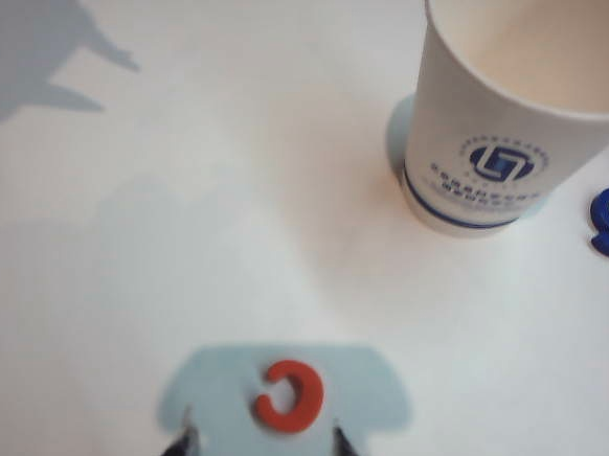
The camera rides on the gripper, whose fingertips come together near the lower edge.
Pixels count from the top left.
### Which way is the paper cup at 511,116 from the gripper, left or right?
The answer is right.

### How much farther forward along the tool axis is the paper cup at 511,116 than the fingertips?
Around 6.2 centimeters forward.

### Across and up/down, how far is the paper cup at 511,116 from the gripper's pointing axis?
Move 6.0 centimeters right and 4.6 centimeters up.

